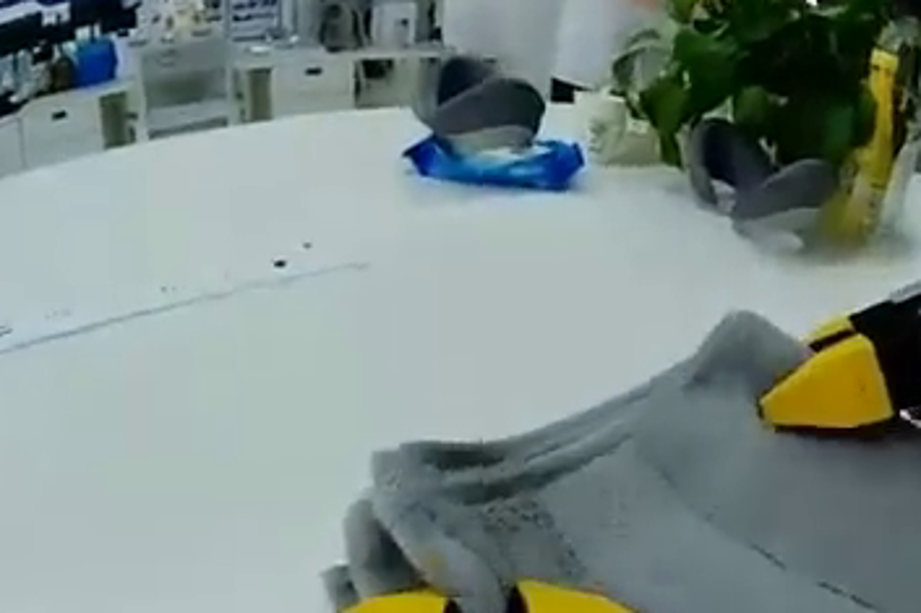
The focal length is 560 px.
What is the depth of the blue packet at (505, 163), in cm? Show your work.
Real size ~ 17.4 cm
Edges: (410, 161), (582, 165)
Apparent size = sqrt((582 - 410)**2 + (165 - 161)**2) = 172 px
Depth = focal length * real size / apparent size = 560 * 17.4 / 172 = 56.7 cm
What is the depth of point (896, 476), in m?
0.15
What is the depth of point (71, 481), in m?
0.17
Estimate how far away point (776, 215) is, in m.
0.45
